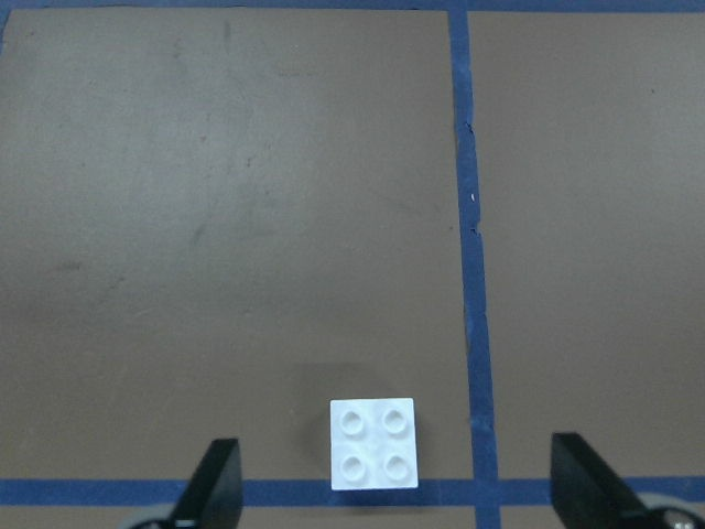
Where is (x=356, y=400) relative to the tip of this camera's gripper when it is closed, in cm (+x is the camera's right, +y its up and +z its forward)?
(-1.1, 0.5, 3.7)

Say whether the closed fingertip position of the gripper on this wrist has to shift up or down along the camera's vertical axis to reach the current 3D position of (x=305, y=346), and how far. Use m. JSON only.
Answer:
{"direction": "up", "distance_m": 0.023}

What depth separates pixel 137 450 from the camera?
8.14 inches

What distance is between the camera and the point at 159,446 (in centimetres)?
20.7

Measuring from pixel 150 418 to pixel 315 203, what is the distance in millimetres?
116

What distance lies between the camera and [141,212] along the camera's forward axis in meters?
0.235

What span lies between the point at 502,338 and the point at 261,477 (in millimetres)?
115

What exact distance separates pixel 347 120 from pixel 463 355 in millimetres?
123

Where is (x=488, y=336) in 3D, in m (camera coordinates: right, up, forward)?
(0.057, -0.031, 0.220)

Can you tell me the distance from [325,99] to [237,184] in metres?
0.061

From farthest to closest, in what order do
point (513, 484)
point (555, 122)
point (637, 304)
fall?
1. point (555, 122)
2. point (637, 304)
3. point (513, 484)

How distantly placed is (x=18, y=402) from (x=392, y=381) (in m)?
0.156

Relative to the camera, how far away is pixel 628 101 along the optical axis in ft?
0.827

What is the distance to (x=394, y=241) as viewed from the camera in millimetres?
232

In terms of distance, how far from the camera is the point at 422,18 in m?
0.265

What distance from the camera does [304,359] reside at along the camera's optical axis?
0.713 feet

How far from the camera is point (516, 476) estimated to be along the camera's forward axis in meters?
0.205

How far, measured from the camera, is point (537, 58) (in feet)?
0.848

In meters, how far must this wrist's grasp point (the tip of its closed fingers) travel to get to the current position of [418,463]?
0.054

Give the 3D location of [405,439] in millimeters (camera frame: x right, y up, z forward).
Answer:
(19, -66, 193)

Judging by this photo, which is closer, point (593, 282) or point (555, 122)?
point (593, 282)

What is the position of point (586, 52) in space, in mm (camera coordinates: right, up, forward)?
(118, 108, 260)

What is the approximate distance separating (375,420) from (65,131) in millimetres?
199

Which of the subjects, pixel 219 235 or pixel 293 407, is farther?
pixel 219 235

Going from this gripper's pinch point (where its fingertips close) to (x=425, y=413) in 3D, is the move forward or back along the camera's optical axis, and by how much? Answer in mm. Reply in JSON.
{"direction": "forward", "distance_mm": 52}

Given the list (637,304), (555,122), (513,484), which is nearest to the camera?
(513,484)
